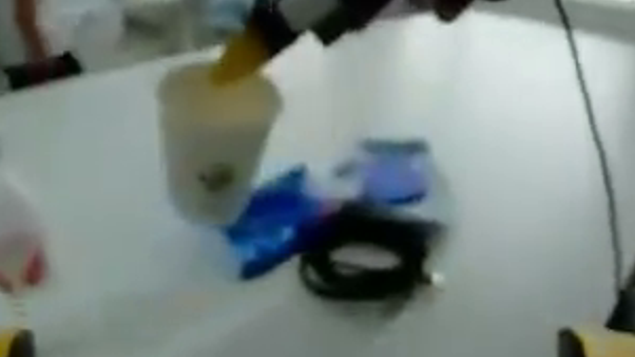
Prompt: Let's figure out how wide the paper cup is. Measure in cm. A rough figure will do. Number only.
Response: 6

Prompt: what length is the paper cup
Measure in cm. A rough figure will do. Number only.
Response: 8

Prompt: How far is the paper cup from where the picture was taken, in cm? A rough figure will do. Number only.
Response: 23

